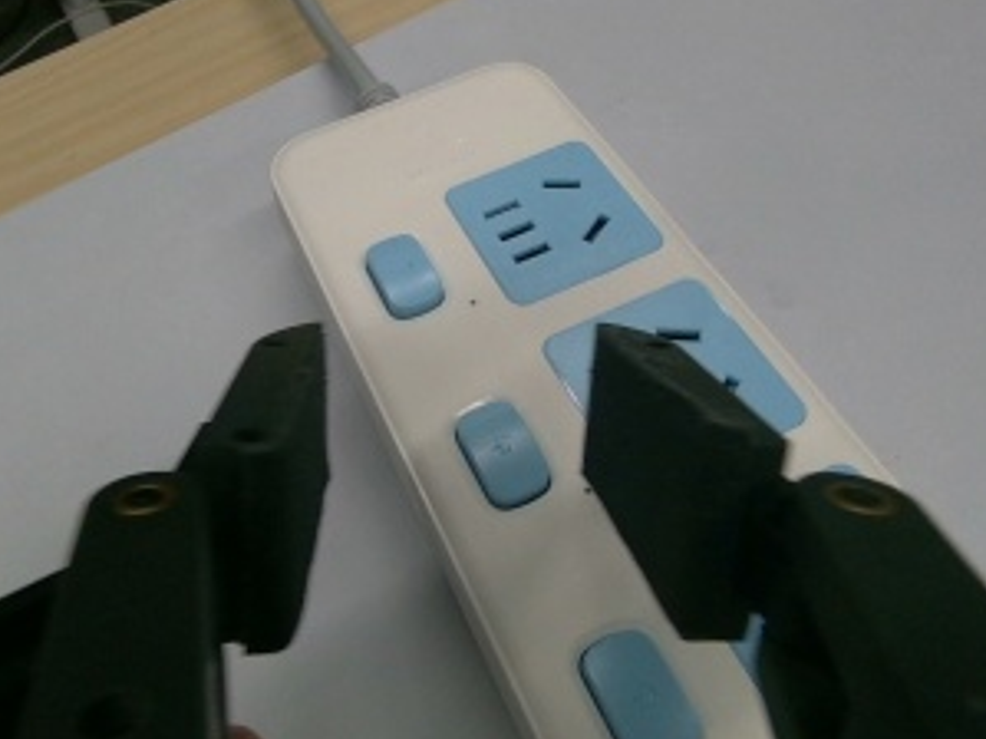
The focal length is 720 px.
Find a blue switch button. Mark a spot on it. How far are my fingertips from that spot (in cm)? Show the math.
Where the fingertips would meet: at (473, 389), depth ≈ 11.2 cm
Blue switch button: at (506, 453), depth ≈ 12.3 cm
Forward = object depth − fingertip depth = 12.3 − 11.2 = 1.1 cm
Right of the fingertips ≈ 0.7 cm
Down from the fingertips ≈ 1.1 cm
Total distance = √(forward² + right² + down²) = √(1.1² + 0.7² + 1.1²) = 1.7 cm
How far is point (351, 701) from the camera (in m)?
0.134
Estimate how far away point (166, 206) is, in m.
0.204
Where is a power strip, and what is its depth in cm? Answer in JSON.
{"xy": [535, 311], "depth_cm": 13.7}
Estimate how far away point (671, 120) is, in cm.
20.0
